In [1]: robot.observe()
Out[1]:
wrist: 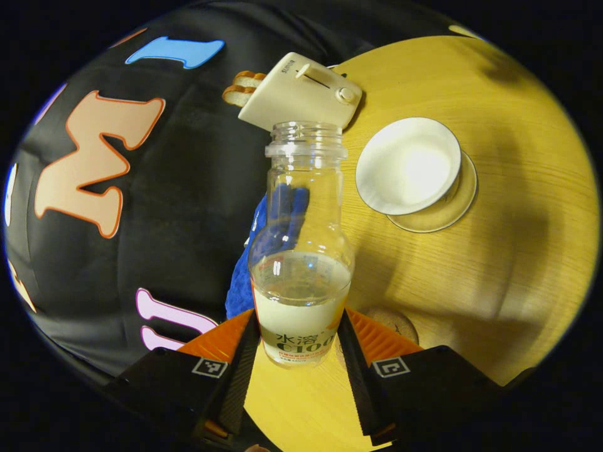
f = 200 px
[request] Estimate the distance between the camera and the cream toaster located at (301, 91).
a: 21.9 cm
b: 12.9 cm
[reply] a
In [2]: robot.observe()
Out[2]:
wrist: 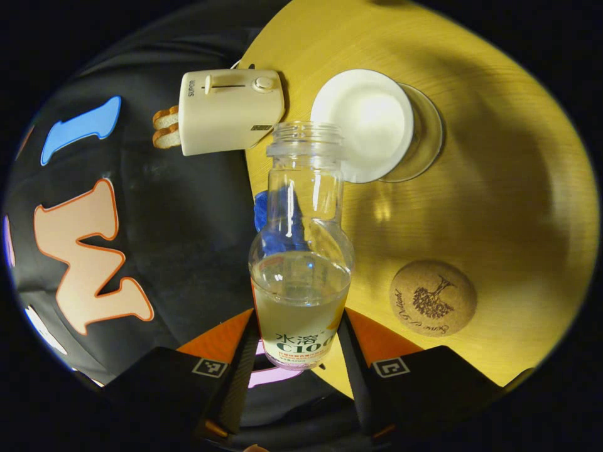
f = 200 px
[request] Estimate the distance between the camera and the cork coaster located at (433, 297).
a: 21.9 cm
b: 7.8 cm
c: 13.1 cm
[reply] c
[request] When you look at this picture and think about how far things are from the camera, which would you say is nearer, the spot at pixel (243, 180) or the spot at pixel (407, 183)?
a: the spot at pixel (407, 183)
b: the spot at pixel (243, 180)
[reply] a
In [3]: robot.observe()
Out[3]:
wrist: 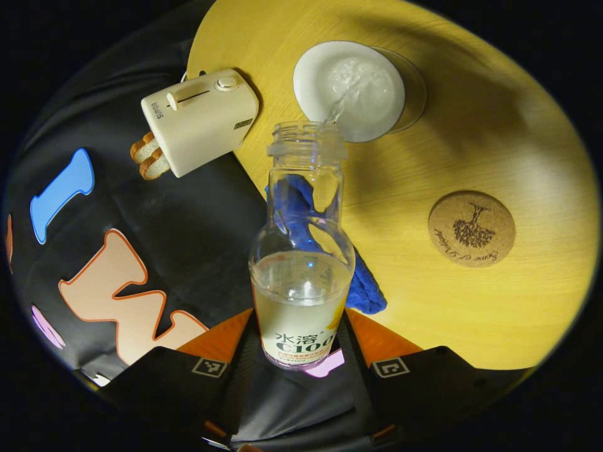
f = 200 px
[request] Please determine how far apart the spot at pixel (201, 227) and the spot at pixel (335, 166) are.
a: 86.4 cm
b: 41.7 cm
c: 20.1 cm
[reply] b
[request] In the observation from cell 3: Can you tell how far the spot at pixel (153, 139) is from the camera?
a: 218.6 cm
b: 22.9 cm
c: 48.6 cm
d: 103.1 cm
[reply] b
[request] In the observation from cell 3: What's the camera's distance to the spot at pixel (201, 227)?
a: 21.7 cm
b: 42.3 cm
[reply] b
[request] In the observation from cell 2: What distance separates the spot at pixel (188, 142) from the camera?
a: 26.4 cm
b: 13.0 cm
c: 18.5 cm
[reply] a
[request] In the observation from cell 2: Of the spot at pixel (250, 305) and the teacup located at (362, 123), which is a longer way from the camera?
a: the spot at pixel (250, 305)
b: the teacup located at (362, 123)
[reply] a
